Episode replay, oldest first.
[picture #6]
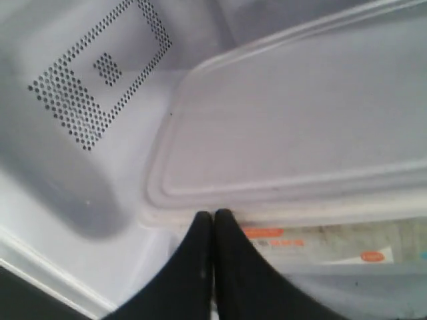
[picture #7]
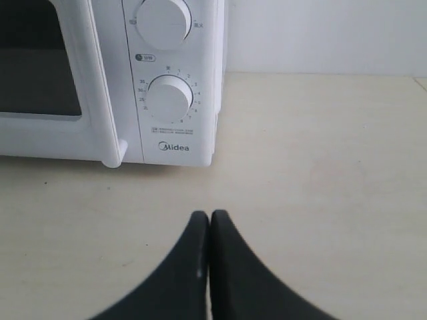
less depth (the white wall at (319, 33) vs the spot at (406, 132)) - the spot at (406, 132)
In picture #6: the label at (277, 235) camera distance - 13 centimetres
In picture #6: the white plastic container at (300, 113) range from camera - 15 centimetres
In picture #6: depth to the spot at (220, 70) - 23 centimetres
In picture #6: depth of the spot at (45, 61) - 20 centimetres
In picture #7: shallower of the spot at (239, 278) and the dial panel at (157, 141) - the spot at (239, 278)
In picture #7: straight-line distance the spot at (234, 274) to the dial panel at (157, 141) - 30 centimetres
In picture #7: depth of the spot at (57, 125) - 36 centimetres
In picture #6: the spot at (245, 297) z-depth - 7 centimetres
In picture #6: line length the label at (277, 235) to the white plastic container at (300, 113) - 6 centimetres
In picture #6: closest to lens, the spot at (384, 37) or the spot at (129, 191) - the spot at (384, 37)
